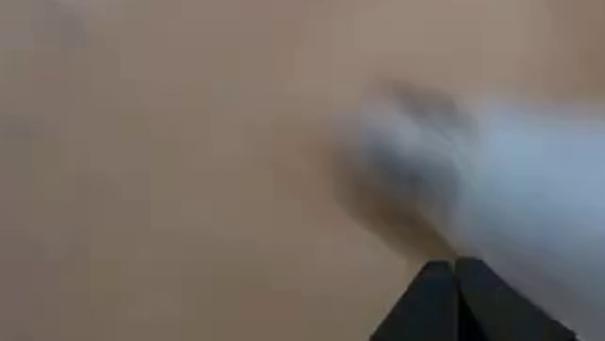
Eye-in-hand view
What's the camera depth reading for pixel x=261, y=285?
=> 13.3cm
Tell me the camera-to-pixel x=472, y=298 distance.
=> 8.4cm
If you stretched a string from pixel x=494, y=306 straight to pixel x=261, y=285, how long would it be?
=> 6.3cm
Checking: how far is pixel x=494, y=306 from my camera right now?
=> 8.1cm
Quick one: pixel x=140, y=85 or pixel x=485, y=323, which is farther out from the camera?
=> pixel x=140, y=85
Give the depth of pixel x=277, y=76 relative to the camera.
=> 14.3cm
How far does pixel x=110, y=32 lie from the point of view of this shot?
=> 14.2cm
